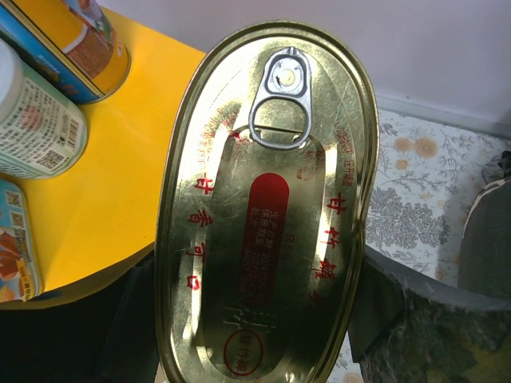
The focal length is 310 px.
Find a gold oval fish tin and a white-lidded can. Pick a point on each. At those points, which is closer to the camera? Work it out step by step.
Gold oval fish tin: at (274, 152), depth ~ 10.5 cm
White-lidded can: at (43, 127), depth ~ 18.5 cm
Depths: 10.5 < 18.5
Answer: gold oval fish tin
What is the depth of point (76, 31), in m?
0.18
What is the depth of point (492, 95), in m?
0.51
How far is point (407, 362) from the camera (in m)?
0.07
